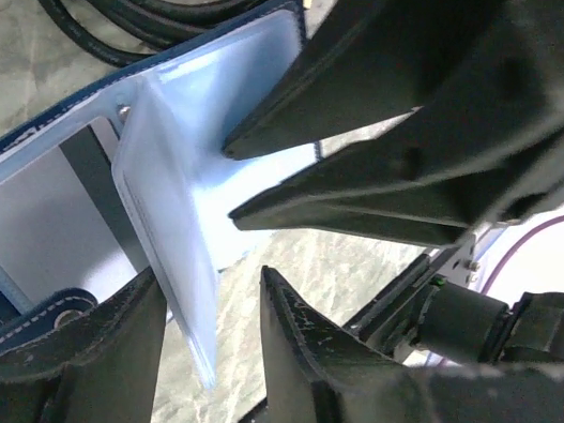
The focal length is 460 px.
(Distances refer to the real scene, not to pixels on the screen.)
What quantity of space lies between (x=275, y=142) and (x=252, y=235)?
0.066m

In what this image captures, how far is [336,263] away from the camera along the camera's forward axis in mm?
306

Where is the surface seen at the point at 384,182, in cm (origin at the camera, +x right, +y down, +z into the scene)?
(2.6, -0.7, 12.2)

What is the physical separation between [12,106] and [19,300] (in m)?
0.060

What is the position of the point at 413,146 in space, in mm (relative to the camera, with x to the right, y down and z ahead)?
(31, -16, 115)

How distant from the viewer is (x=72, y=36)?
0.455 feet

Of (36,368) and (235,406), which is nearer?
(36,368)

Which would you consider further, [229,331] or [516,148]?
[229,331]

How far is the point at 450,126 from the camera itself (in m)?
0.103

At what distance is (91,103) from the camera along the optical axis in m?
0.141

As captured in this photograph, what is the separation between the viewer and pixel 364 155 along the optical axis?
0.127 m

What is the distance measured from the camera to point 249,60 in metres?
0.170

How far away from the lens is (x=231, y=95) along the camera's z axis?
0.173m

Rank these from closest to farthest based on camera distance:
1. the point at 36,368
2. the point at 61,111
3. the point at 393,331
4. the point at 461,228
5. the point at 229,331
the point at 36,368, the point at 61,111, the point at 461,228, the point at 229,331, the point at 393,331

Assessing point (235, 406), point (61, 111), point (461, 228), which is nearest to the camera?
point (61, 111)

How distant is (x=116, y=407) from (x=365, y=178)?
0.083 metres

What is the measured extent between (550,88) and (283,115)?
0.094m

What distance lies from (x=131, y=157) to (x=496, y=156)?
85mm

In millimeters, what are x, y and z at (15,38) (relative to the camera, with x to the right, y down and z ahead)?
(-79, -52, 130)

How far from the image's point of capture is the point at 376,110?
17.0 cm

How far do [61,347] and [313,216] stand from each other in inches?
3.98

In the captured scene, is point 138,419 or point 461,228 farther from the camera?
point 461,228

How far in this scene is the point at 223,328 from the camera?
23.6 cm
